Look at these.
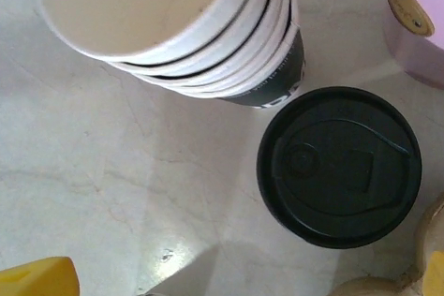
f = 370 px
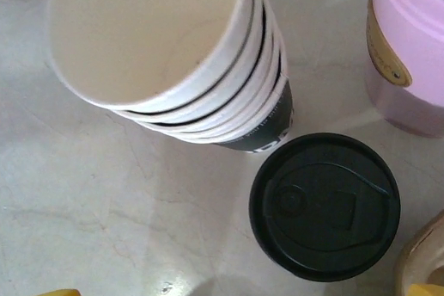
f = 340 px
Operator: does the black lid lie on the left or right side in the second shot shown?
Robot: right
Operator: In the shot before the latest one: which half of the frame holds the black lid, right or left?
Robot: right
